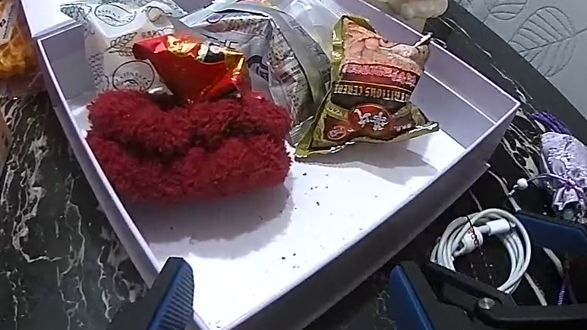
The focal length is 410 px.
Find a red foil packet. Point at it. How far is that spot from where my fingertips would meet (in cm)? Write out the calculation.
Where the fingertips would meet: pixel (286, 266), depth ≈ 13.1 cm
Red foil packet: pixel (199, 70), depth ≈ 19.2 cm
Forward = object depth - fingertip depth = 19.2 - 13.1 = 6.1 cm
Right of the fingertips ≈ -4.3 cm
Down from the fingertips ≈ -7.9 cm
Distance = √(forward² + right² + down²) = √(6.1² + (-4.3)² + (-7.9)²) = 10.9 cm
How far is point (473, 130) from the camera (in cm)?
25.4
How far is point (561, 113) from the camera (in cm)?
32.7
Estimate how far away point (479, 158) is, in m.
0.21
